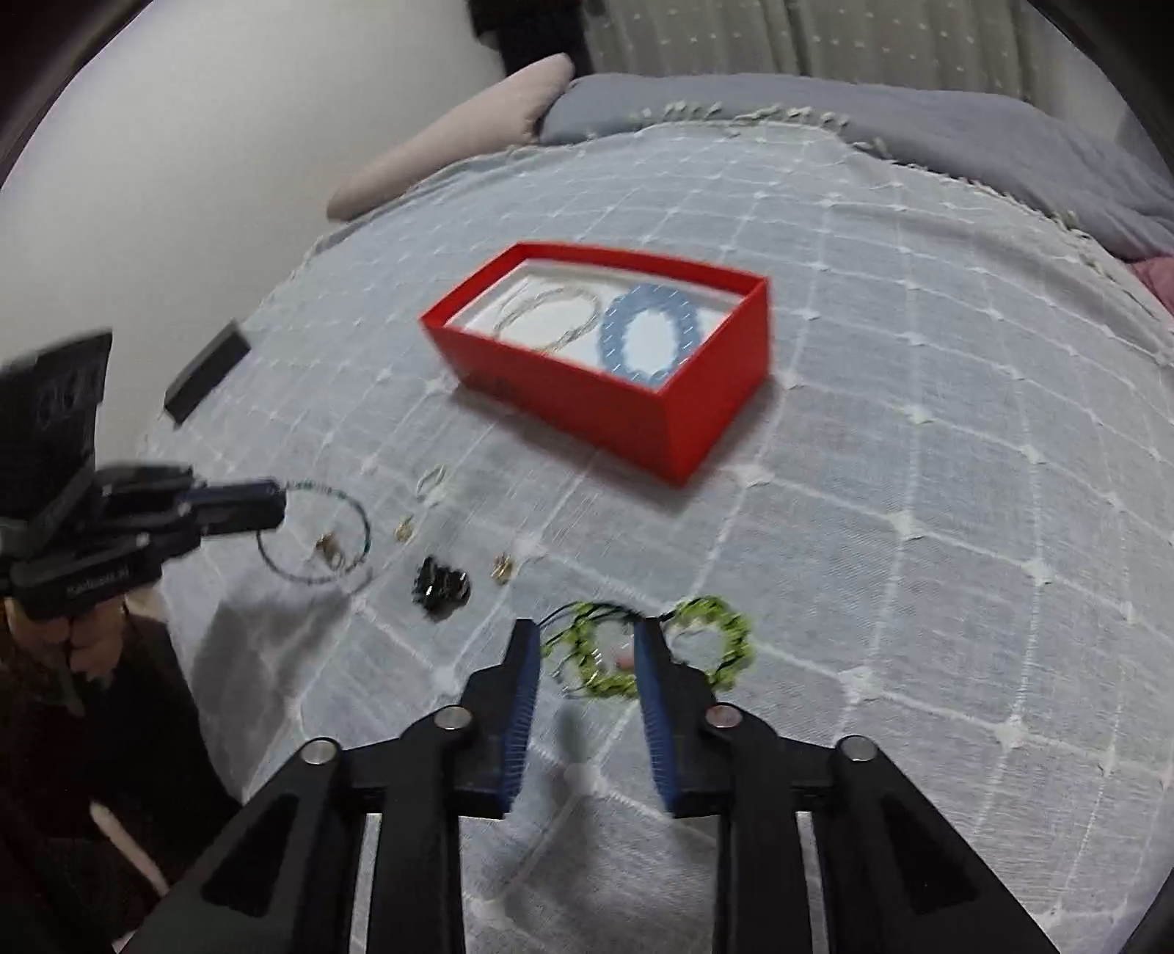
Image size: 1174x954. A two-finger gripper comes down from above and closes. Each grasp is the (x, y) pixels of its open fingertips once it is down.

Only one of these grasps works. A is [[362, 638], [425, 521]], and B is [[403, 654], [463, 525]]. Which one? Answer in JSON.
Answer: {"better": "B", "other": "misses"}

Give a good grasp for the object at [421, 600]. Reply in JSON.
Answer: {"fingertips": [[417, 542], [462, 636]]}

